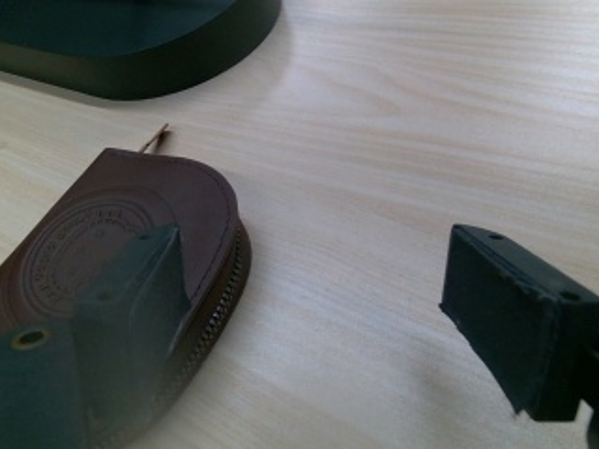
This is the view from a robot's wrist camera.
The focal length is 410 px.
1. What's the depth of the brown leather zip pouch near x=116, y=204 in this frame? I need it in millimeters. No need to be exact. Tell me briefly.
It's roughly 153 millimetres from the lens.
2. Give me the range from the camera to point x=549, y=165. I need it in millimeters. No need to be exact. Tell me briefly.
Estimated at 165 millimetres.
